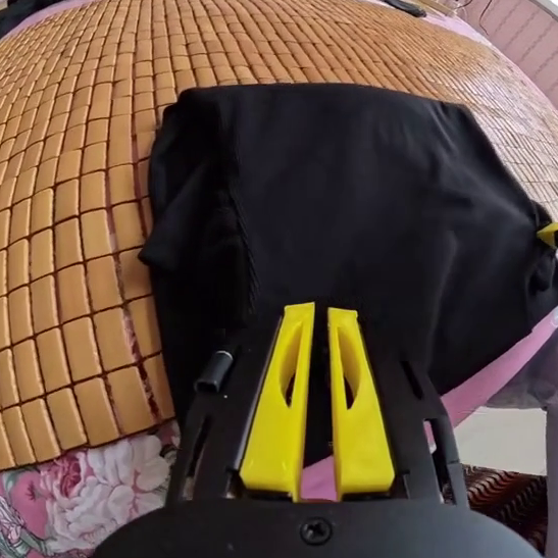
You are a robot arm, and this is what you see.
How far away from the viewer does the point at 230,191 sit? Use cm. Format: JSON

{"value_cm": 21.4}

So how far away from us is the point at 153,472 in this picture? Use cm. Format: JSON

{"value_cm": 16.5}

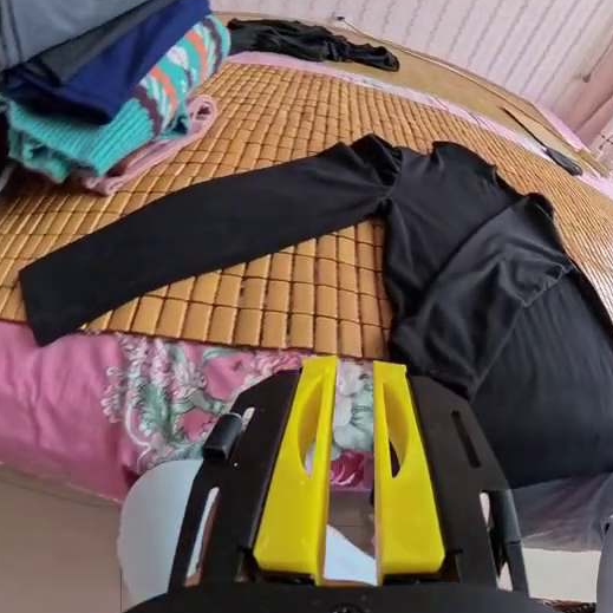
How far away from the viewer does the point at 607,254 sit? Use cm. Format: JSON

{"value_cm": 69.5}

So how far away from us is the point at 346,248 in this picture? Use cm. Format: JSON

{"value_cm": 44.7}

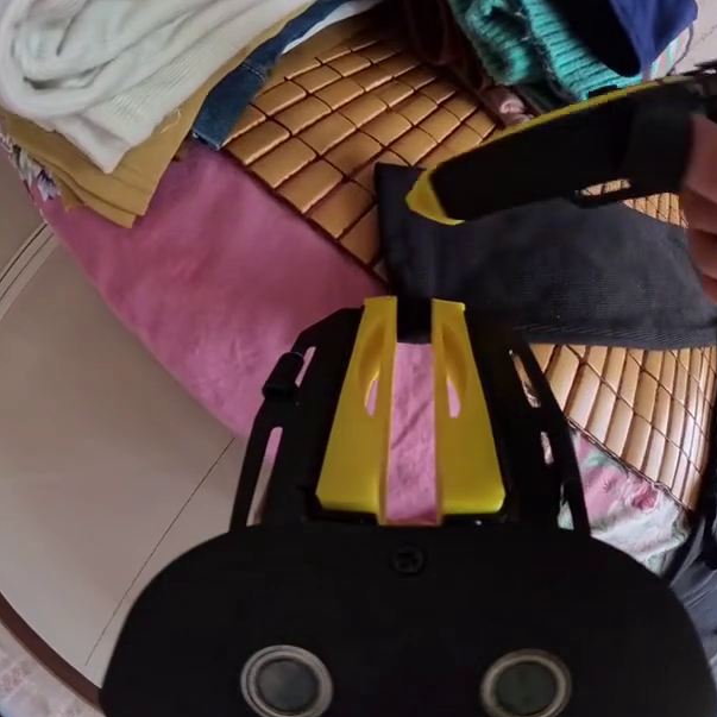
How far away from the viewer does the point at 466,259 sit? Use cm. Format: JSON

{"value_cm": 20.4}

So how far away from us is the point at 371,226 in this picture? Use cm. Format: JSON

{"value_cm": 20.0}

